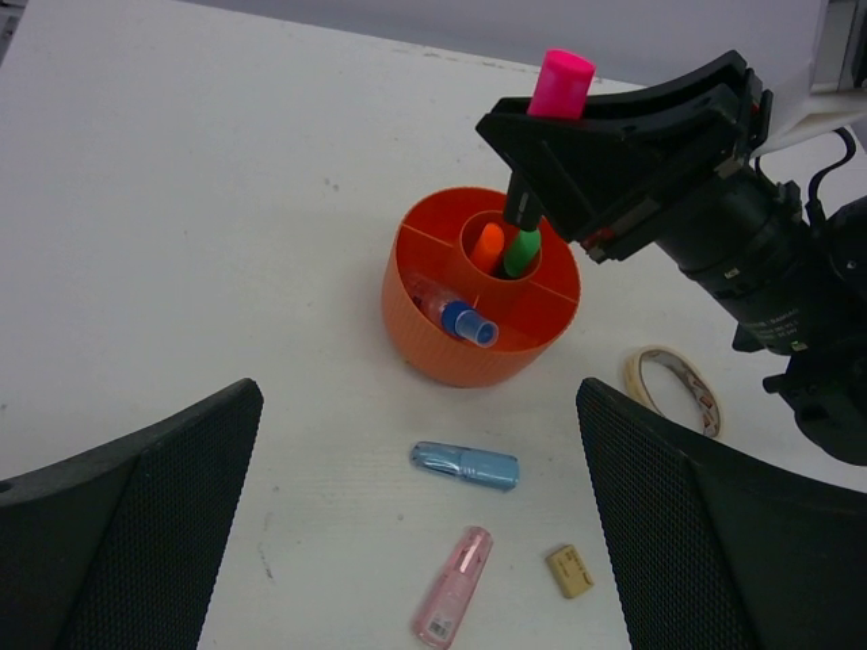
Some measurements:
On the screen, to get to the pink highlighter at pixel 560,81, which vertical direction does the tan block at pixel 569,570 need to take?
up
Which vertical direction in the frame gets the tan block at pixel 569,570 over to the blue capsule at pixel 465,466?
up
If the pink capsule at pixel 453,587 were slid to the blue capsule at pixel 465,466, which way would it move in the image, down or up?
up
Moving the blue capsule at pixel 465,466 so it sits at the pink highlighter at pixel 560,81: farther from the camera, or closer to the camera?
closer
